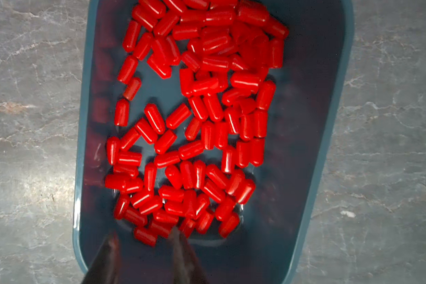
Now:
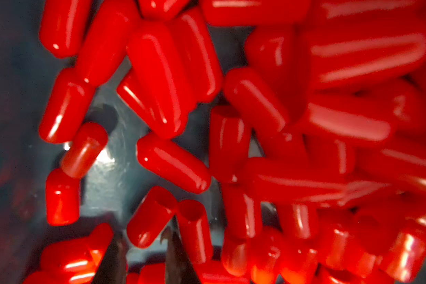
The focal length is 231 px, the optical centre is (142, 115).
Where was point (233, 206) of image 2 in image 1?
[189, 102]
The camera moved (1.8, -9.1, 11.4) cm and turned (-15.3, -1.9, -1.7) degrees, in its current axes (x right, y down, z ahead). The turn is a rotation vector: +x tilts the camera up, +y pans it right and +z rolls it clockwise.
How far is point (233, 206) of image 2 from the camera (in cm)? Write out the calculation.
Same point in image 1: (189, 102)
Lens distortion: small, but non-square pixels can throw off triangulation
Estimated depth ≈ 7.9 cm
